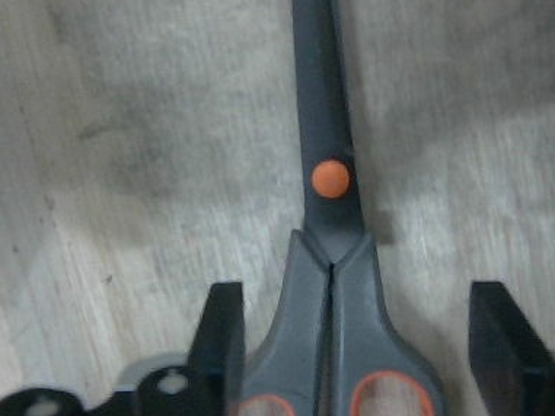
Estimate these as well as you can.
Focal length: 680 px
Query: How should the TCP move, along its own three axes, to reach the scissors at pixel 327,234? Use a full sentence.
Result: The displacement from the fingertips to the scissors at pixel 327,234 in the end-effector frame is 0.8cm to the left, 0.9cm up and 2.6cm forward.
